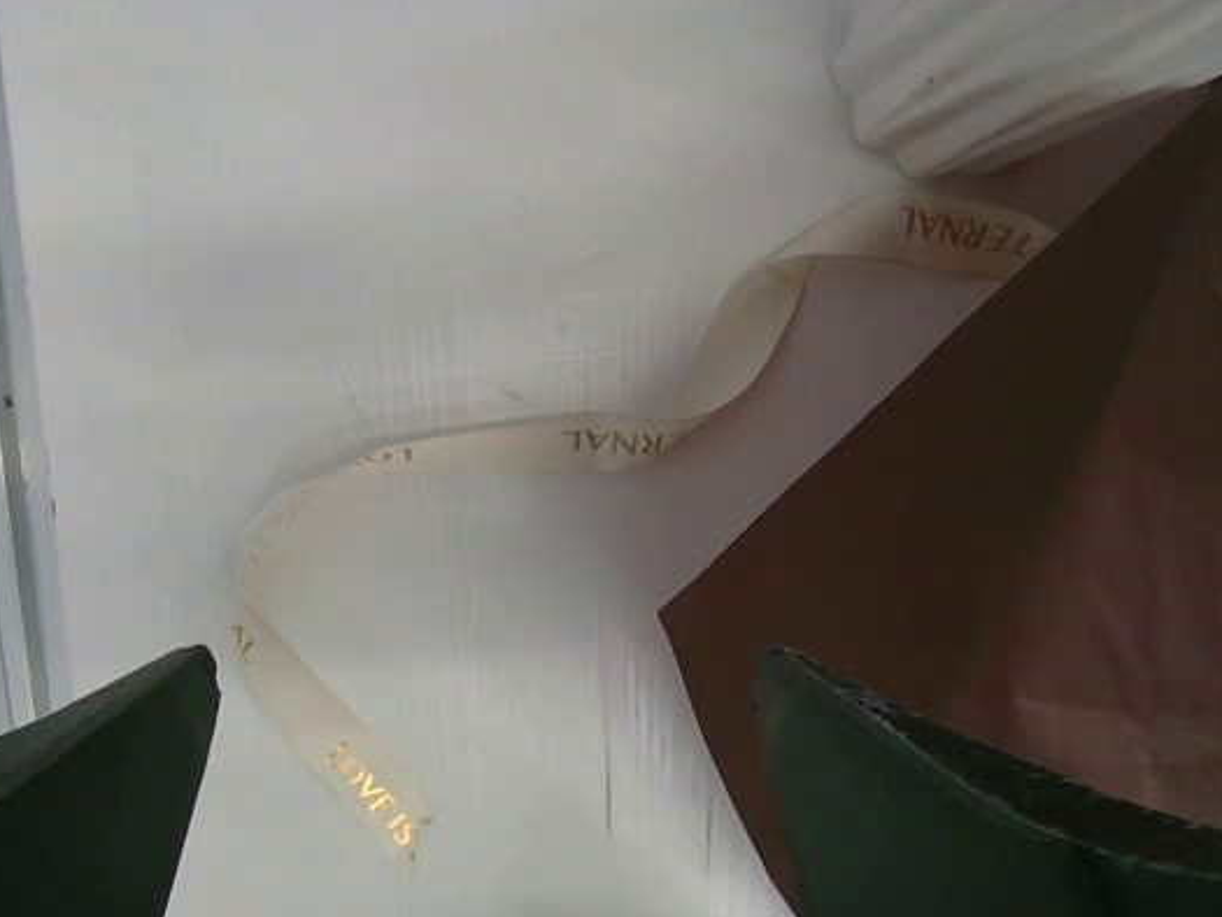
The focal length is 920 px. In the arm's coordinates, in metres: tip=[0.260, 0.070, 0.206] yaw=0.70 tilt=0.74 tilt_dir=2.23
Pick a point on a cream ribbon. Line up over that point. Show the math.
Cream ribbon: at (918, 229)
Spot straight below the gripper: (472, 536)
Gap right in the image ≈ 0.158 m
Gap up in the image ≈ 0.108 m
Image right, in the arm's axes = (cos(yaw), sin(yaw)) = (cos(0.70), sin(0.70)) = (0.765, 0.644)
Image up, in the arm's axes = (-sin(yaw), cos(yaw)) = (-0.644, 0.765)
Move = gap right × image right + gap up × image up = 0.158 × (0.765, 0.644) + 0.108 × (-0.644, 0.765) = (0.051, 0.184) m
Goal = tip + move = (0.260, 0.070) + (0.051, 0.184) = (0.311, 0.254) m
Distance to move = √(0.051² + 0.184²) = 0.191 m
Lined up already (within 0.02 m)? 0.191 ≥ 0.02, so no
